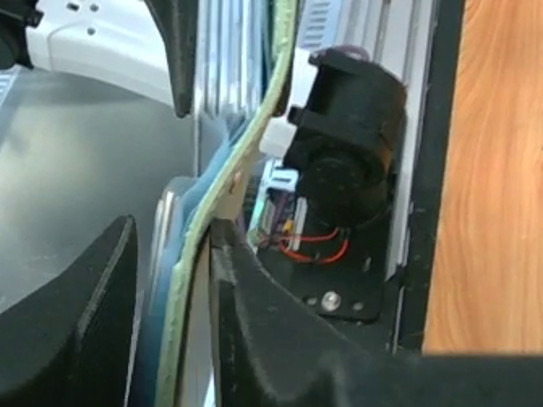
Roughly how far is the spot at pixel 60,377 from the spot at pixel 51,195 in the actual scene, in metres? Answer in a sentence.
A string stretched from the spot at pixel 60,377 to the spot at pixel 51,195 would measure 0.640 metres.
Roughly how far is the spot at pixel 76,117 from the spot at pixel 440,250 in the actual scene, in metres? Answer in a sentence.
A string stretched from the spot at pixel 76,117 to the spot at pixel 440,250 would measure 0.400 metres.
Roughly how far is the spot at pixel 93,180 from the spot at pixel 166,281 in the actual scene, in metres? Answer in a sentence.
A string stretched from the spot at pixel 93,180 to the spot at pixel 166,281 would measure 0.577 metres.
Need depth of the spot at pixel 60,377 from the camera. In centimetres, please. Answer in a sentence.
The camera is separated from the spot at pixel 60,377 by 6.9 centimetres.
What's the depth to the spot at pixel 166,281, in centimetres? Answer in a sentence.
From the lens, the spot at pixel 166,281 is about 11.9 centimetres away.
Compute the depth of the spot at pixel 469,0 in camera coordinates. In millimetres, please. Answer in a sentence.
In this image, the depth of the spot at pixel 469,0 is roughly 666 millimetres.
